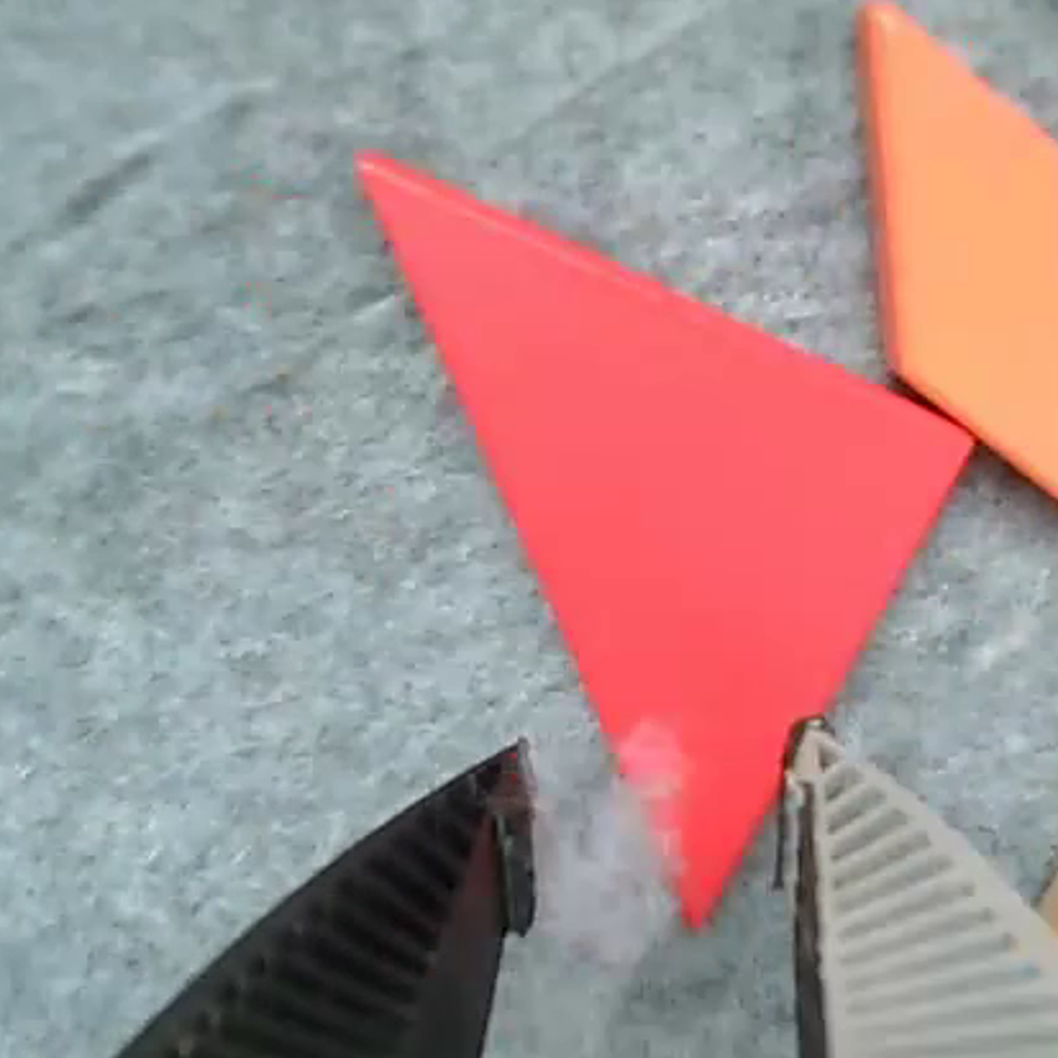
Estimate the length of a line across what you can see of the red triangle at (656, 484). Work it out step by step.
Real size: about 4.1 cm
Opposite edges: (526, 542), (880, 387)
Apparent size = sqrt((880 - 526)^2 + (542 - 387)^2) = 386 px
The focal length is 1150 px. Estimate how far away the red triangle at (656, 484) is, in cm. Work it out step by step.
Distance from the camera = focal length * real size / apparent size = 1150 * 4.1 / 386 = 12.2 cm
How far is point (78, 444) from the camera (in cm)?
13.2
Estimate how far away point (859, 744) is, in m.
0.142
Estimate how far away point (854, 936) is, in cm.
9.3
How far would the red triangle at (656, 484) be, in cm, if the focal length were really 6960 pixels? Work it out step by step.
Distance from the camera = focal length * real size / apparent size = 6960 * 4.1 / 386 = 73.9 cm
